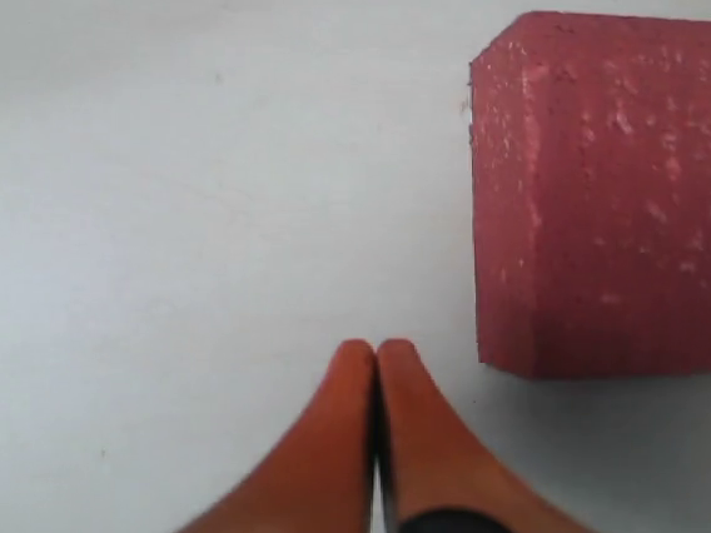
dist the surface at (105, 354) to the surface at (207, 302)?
approx. 3.7 centimetres

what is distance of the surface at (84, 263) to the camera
approx. 21.6 centimetres

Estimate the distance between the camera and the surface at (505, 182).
approx. 21.8 centimetres

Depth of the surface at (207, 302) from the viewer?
approx. 22.3 centimetres

